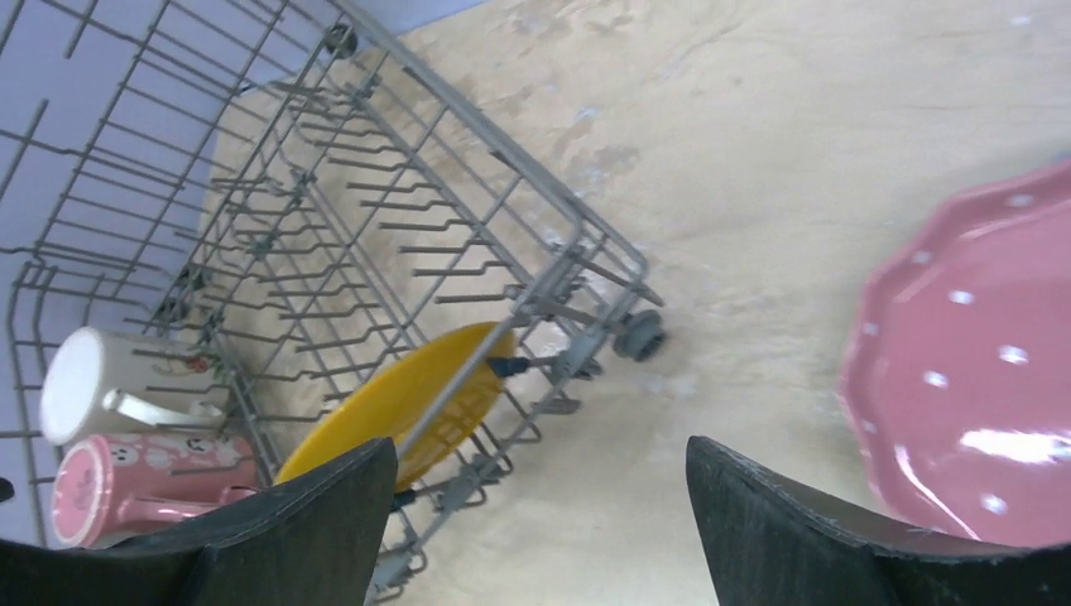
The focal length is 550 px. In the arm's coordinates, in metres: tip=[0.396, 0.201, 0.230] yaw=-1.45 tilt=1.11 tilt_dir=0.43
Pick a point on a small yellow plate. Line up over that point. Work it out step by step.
Small yellow plate: pixel (380, 413)
Going straight down, the gripper lands at: (727, 456)
Offset right in the image ~ -0.105 m
Offset up in the image ~ 0.018 m
Image right, in the arm's axes = (cos(yaw), sin(yaw)) = (cos(-1.45), sin(-1.45)) = (0.121, -0.993)
Image up, in the arm's axes = (-sin(yaw), cos(yaw)) = (0.993, 0.121)
Move = offset right * image right + offset up * image up = -0.105 * (0.121, -0.993) + 0.018 * (0.993, 0.121) = (0.005, 0.106) m
Goal = tip + move = (0.396, 0.201) + (0.005, 0.106) = (0.401, 0.307) m
Length of the move = sqrt(0.005**2 + 0.106**2) = 0.106 m
Lined up to begin with (within 0.02 m)? 0.106 >= 0.02, so no
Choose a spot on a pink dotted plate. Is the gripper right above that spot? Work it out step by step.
Pink dotted plate: pixel (954, 394)
Going straight down, the gripper lands at: (727, 456)
Offset right in the image ~ 0.113 m
Offset up in the image ~ 0.024 m
Image right, in the arm's axes = (cos(yaw), sin(yaw)) = (cos(-1.45), sin(-1.45)) = (0.121, -0.993)
Image up, in the arm's axes = (-sin(yaw), cos(yaw)) = (0.993, 0.121)
Move = offset right * image right + offset up * image up = 0.113 * (0.121, -0.993) + 0.024 * (0.993, 0.121) = (0.038, -0.109) m
Goal = tip + move = (0.396, 0.201) + (0.038, -0.109) = (0.434, 0.092) m
Length of the move = sqrt(0.038**2 + (-0.109)**2) = 0.115 m
Lined up (within 0.02 m)? 0.115 >= 0.02, so no
